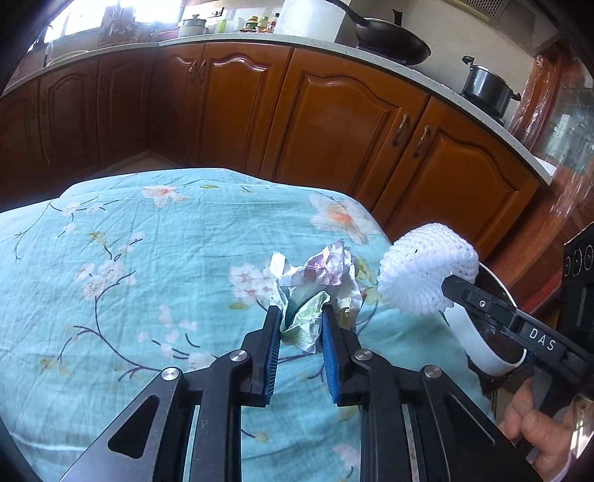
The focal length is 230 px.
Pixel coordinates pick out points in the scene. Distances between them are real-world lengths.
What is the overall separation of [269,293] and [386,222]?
668mm

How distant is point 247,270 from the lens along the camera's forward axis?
212 mm

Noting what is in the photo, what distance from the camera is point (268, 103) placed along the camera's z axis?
70.3 cm

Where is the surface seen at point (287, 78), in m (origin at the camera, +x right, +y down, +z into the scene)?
(-0.037, -0.588, 0.618)

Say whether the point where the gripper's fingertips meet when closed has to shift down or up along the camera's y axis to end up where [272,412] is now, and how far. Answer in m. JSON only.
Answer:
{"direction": "down", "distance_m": 0.074}

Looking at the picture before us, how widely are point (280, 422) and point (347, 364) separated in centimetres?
9.4

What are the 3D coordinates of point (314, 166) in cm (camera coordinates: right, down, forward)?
(5.7, -30.1, 77.3)

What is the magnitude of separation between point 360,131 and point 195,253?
0.634 meters

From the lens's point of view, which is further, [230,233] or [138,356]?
[230,233]

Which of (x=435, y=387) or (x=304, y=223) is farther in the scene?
(x=304, y=223)

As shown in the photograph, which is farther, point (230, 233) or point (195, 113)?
point (195, 113)

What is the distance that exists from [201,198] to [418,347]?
29.5cm

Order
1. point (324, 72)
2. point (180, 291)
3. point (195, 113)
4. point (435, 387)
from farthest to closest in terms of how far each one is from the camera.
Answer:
point (195, 113) > point (324, 72) > point (180, 291) > point (435, 387)

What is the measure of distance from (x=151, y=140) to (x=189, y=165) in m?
0.402

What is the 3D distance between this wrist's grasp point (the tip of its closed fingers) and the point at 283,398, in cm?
6.9

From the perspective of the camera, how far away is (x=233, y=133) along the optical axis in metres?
0.839

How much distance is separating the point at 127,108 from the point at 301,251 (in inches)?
54.18

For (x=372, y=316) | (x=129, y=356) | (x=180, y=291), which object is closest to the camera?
(x=129, y=356)

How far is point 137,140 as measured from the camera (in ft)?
3.382

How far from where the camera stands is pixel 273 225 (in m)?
0.267

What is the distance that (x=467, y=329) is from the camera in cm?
19.6

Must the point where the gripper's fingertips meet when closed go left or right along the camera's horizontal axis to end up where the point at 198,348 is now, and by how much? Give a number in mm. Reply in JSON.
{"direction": "left", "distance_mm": 72}

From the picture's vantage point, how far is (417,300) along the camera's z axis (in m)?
0.157

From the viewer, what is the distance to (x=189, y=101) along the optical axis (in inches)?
32.88

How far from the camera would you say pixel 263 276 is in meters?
0.212

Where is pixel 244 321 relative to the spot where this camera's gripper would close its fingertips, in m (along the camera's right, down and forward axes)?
(-0.042, 0.019, 0.045)

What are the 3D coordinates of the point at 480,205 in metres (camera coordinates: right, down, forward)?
(0.581, -0.149, 0.559)
